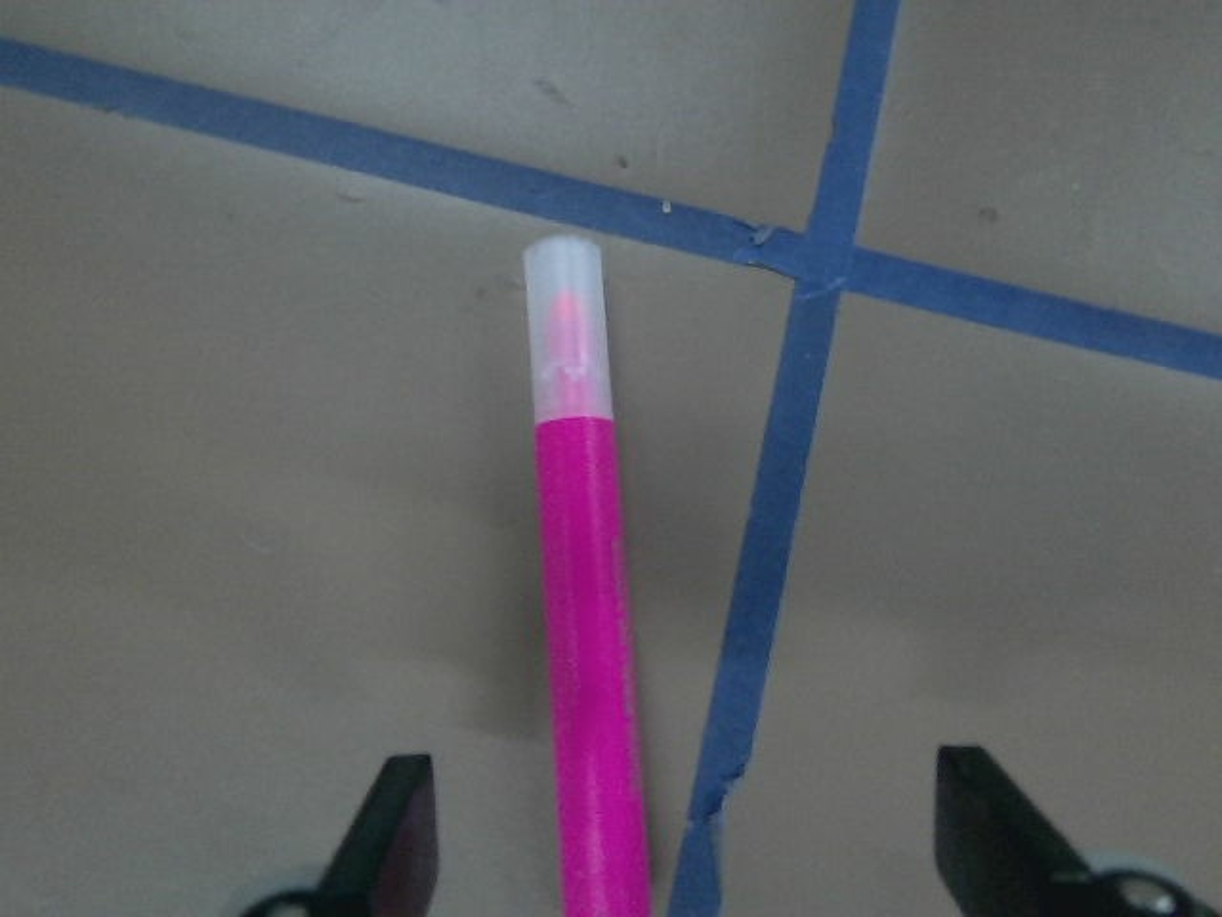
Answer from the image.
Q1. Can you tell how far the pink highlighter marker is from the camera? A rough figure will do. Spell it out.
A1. Sixteen centimetres.

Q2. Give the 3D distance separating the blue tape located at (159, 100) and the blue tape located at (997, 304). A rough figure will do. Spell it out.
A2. Eighteen centimetres.

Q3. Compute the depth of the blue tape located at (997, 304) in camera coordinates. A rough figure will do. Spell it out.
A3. Nineteen centimetres.

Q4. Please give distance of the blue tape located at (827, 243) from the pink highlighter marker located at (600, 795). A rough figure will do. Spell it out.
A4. Twelve centimetres.

